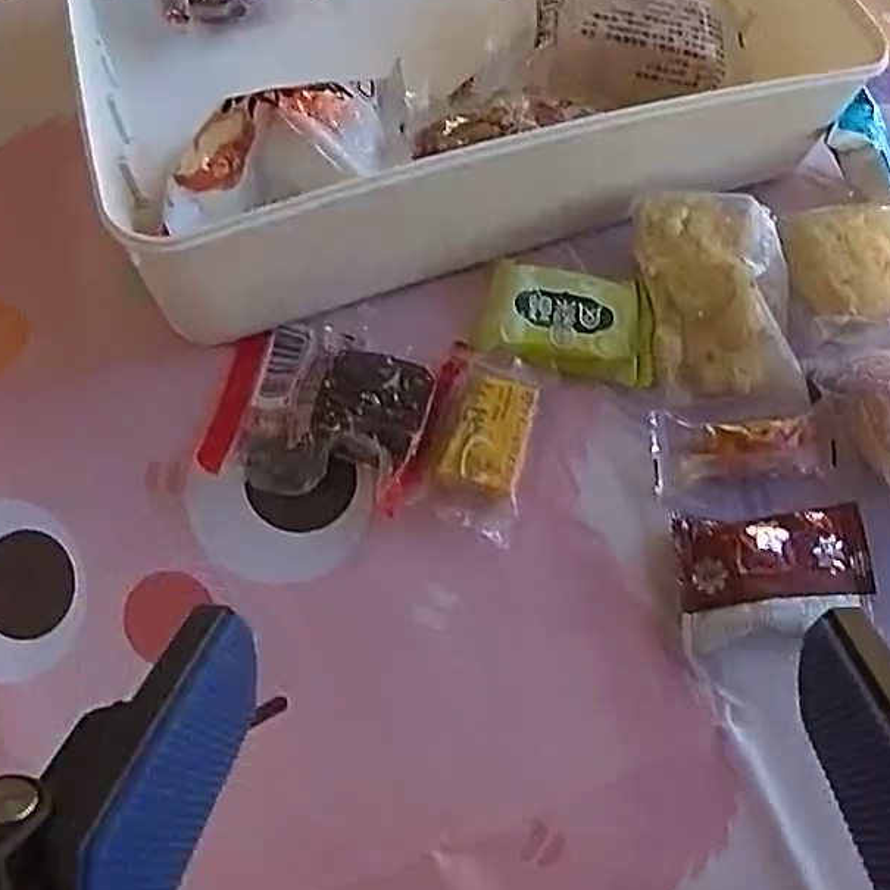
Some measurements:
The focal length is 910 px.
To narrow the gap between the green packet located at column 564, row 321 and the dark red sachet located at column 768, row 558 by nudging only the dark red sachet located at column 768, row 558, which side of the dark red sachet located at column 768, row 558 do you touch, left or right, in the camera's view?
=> right
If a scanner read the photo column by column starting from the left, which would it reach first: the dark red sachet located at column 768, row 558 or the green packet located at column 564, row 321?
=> the green packet
